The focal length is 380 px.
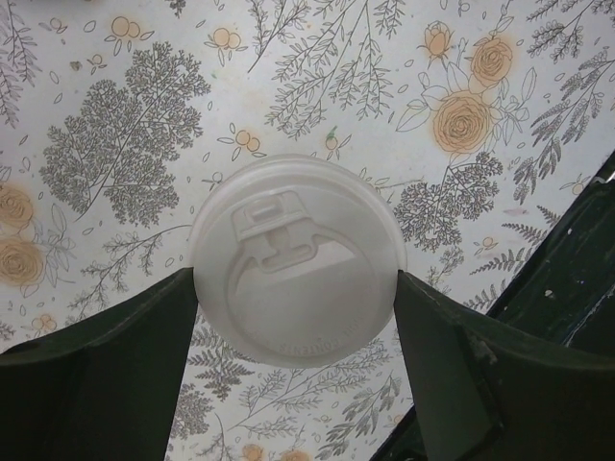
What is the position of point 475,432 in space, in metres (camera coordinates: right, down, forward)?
(0.037, 0.042, 0.080)

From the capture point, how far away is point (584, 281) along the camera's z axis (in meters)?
0.298

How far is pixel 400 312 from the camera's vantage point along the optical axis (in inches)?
5.39

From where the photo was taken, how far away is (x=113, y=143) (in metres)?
0.245

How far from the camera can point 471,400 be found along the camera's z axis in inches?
3.19

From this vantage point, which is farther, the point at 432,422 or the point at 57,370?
the point at 432,422

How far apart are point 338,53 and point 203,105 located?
9.1 centimetres

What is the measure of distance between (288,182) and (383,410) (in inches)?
10.74

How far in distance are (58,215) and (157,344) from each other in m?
0.205

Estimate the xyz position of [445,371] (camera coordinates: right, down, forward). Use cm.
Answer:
(3.7, 3.5, 9.5)

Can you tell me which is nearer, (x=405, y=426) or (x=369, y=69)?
(x=369, y=69)

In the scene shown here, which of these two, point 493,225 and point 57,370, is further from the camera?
point 493,225

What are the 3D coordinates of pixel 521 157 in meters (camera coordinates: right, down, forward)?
(0.155, -0.054, 0.261)

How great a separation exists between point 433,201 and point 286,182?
0.558ft

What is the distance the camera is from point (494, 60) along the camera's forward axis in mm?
240

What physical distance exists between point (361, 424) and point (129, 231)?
9.98 inches

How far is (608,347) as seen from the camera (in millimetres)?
318

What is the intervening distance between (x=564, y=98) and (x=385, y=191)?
5.25 inches

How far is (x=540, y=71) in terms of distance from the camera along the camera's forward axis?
0.800 ft

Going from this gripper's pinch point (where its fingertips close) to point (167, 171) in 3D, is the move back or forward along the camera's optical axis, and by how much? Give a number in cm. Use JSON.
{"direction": "forward", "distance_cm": 10.3}

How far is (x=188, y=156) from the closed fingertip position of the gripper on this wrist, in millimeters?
142

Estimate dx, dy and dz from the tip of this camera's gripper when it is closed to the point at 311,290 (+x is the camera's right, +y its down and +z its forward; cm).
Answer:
(0.6, 0.4, -0.6)

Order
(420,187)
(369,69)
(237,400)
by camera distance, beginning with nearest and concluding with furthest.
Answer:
(369,69)
(420,187)
(237,400)

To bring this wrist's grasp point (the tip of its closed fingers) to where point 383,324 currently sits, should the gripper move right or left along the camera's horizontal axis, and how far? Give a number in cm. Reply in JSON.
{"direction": "right", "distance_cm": 3.5}

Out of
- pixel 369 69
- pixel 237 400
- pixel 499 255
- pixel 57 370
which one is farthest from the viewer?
pixel 237 400

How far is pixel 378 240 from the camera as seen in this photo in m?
0.140

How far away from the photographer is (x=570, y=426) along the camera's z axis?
5.6 cm
